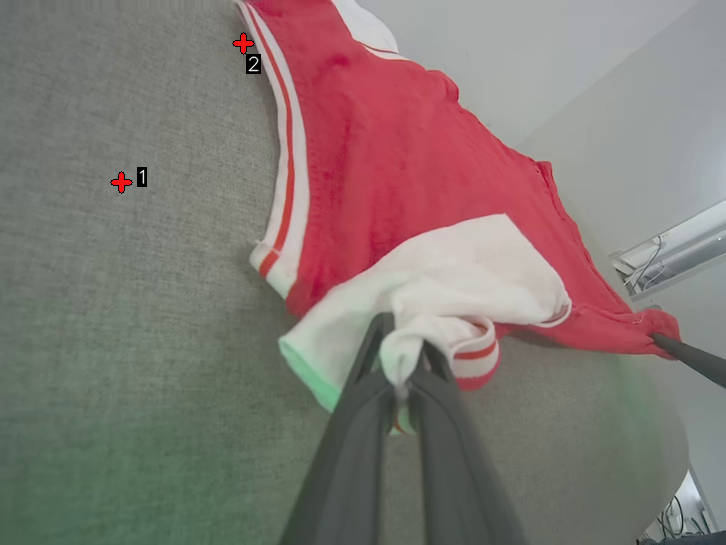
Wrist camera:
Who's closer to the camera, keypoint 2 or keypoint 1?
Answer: Keypoint 1 is in front.
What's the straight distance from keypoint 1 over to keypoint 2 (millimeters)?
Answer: That's roughly 117 millimeters.
